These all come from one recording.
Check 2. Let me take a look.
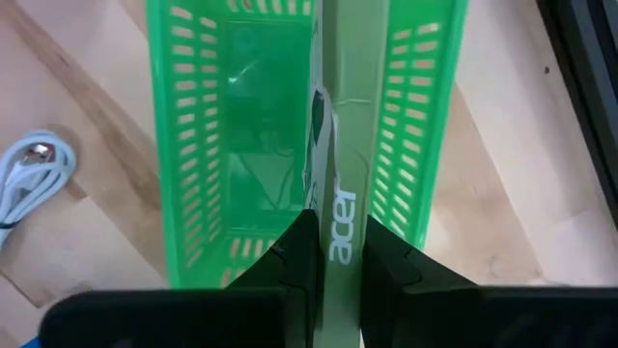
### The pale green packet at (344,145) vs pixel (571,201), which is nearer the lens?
the pale green packet at (344,145)

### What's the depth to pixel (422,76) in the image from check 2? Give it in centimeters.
13.0 centimeters

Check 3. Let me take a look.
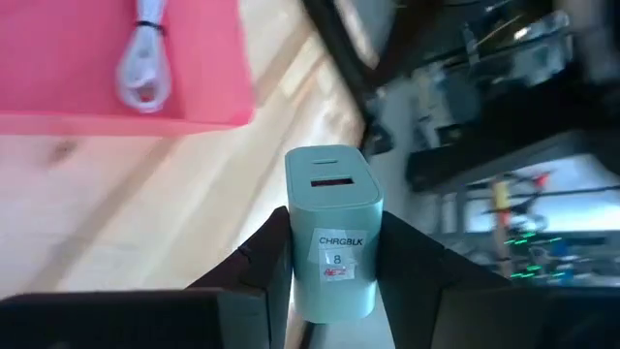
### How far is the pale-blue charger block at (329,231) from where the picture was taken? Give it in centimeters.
8.4 centimeters

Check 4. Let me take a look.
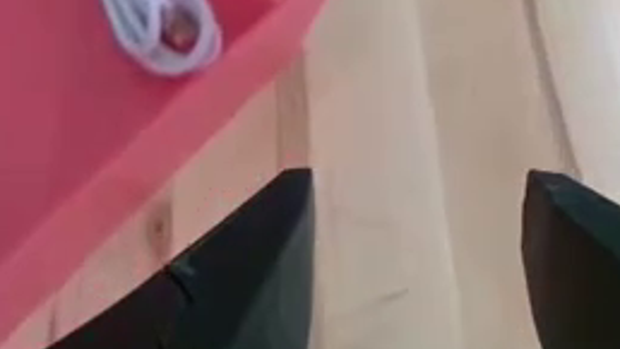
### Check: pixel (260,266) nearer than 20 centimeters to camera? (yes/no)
yes

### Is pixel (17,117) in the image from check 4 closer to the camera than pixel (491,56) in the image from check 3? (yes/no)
yes

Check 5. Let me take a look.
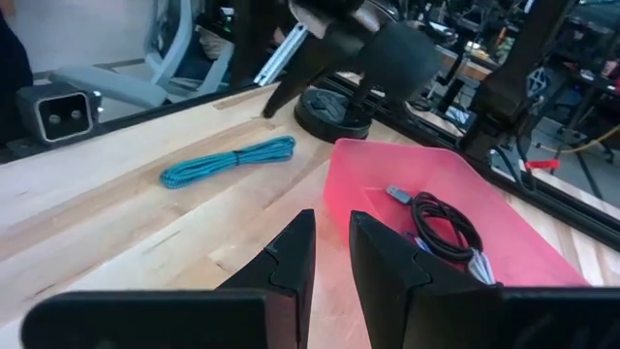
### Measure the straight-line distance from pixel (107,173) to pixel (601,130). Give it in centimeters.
436.4 centimeters

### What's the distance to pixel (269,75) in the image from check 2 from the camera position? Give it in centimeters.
17.0 centimeters

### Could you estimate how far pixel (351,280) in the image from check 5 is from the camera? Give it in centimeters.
28.6 centimeters

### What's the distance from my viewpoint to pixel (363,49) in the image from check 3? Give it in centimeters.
60.3 centimeters

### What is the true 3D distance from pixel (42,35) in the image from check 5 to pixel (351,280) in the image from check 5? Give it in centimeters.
207.0 centimeters

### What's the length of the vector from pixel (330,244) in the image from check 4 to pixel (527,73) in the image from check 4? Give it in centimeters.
10.2 centimeters

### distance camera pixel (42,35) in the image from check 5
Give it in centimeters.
159.4 centimeters

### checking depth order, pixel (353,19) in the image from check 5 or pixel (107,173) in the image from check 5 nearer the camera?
pixel (353,19) in the image from check 5

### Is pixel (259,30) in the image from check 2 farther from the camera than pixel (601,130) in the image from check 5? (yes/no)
no

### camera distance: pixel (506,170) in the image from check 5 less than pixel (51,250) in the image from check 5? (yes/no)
no

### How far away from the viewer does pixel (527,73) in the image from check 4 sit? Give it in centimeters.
28.7 centimeters

